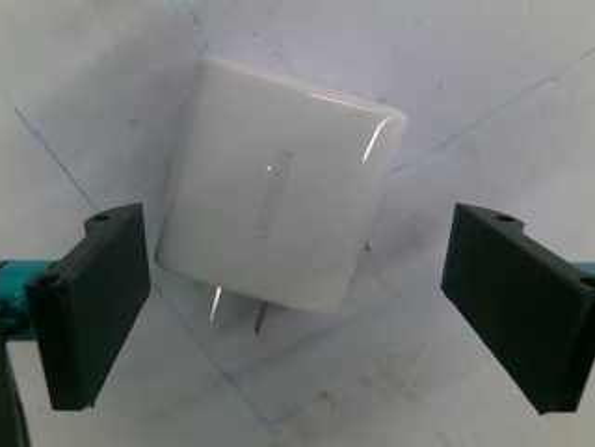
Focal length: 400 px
In three-dimensional space, how far apart are the surface at 562,66 and the surface at 186,308?
Answer: 12.2 cm
Looking at this photo, what's the depth of the surface at 562,66?
Answer: 10.9 cm
How far back from the lens is the surface at 558,71?
Answer: 10.9 cm
How far away does the surface at 186,308 sit from the point where this was shot?
Answer: 12.2 cm
Estimate the true distance between the surface at 558,71 and the surface at 363,95.
Answer: 5.0 cm
